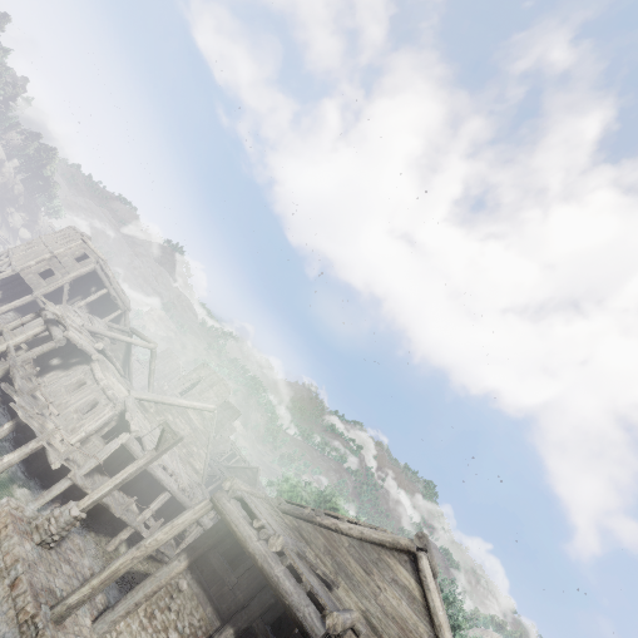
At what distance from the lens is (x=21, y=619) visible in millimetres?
8968

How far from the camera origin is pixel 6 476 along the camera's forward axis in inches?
620

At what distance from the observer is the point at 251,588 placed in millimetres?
11456

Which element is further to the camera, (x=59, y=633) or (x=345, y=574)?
(x=345, y=574)

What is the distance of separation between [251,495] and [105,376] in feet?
40.5

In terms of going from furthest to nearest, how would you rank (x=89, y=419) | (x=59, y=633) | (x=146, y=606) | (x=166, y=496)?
(x=166, y=496)
(x=89, y=419)
(x=146, y=606)
(x=59, y=633)

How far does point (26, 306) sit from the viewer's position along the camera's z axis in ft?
107

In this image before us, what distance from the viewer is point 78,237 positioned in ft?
109

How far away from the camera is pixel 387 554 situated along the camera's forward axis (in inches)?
459

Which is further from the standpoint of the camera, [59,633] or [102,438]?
[102,438]

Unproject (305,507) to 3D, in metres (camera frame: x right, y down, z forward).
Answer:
(-0.49, 6.28, 13.09)

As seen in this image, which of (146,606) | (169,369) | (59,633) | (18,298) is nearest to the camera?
(59,633)

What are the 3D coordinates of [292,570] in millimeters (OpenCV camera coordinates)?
(-807, 7523, 11629)

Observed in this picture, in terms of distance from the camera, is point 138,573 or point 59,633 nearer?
point 59,633

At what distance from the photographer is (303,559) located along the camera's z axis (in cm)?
1131

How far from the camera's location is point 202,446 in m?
23.2

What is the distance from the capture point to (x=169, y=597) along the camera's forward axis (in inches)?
453

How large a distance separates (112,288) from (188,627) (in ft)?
97.7

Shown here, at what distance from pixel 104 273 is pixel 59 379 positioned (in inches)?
675

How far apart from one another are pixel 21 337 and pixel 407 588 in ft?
71.9

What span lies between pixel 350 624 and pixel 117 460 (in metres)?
14.4

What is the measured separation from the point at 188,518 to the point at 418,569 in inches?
262

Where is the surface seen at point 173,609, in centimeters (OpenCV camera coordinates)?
(-423, 845, 1119)
